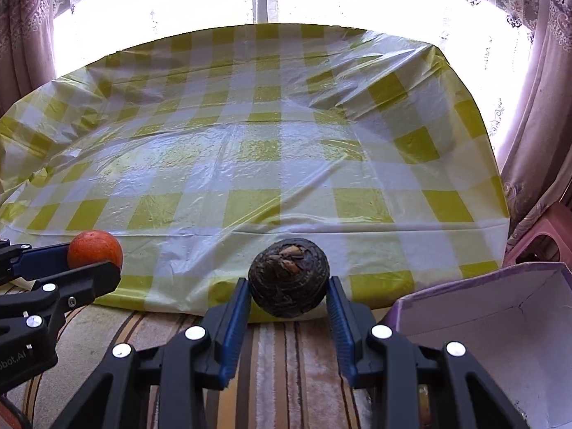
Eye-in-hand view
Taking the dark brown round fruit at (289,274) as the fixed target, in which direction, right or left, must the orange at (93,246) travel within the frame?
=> Right
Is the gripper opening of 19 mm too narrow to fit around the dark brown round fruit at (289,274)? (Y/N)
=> Y
